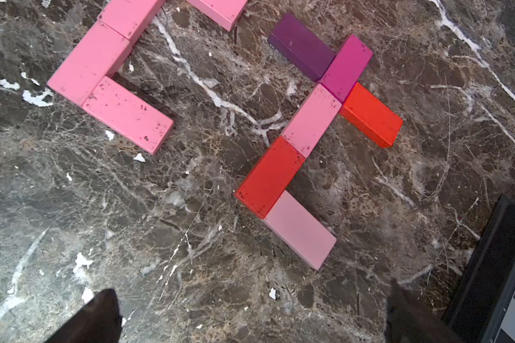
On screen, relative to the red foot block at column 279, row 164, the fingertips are lower.
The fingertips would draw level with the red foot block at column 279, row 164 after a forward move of 14.6 centimeters.
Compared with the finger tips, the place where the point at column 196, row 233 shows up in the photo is higher.
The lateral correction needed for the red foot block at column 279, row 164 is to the right.
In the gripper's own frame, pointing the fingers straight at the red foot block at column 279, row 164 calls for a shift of 2.2 centimeters to the right and 4.1 centimeters down.
